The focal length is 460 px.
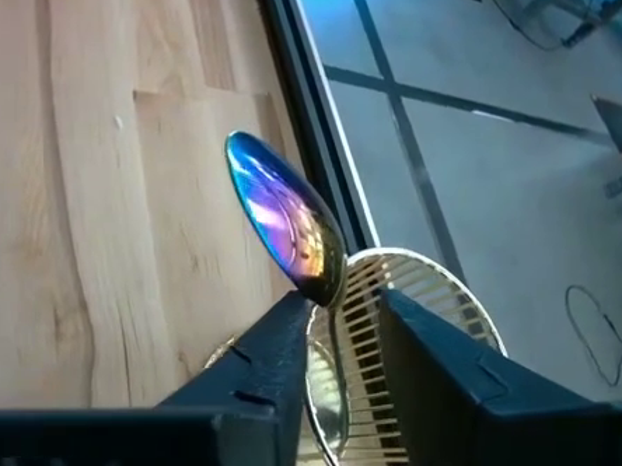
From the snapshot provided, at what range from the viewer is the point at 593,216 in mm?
2221

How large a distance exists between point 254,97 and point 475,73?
7.438 feet

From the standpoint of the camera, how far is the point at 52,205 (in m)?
0.20

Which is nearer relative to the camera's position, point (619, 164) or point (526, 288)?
point (526, 288)

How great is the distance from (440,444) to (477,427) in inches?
0.57

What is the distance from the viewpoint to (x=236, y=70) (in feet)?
0.96

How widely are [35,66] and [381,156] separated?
1488mm

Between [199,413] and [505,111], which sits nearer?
[199,413]

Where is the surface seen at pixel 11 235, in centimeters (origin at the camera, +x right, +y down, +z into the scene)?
(-12.5, 0.1, 18.9)

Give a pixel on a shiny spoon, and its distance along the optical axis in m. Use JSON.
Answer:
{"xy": [283, 221], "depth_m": 0.107}

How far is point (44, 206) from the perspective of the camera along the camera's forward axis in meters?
0.20

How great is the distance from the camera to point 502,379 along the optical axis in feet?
0.22

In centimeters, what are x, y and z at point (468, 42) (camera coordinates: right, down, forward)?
(82.2, -99.4, 238.0)

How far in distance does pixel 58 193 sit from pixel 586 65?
364.5 centimetres

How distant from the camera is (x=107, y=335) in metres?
0.19

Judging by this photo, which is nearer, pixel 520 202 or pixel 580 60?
pixel 520 202

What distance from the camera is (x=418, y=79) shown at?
1.99 meters

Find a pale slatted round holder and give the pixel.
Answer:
(364, 347)

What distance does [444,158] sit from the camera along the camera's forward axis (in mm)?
1823
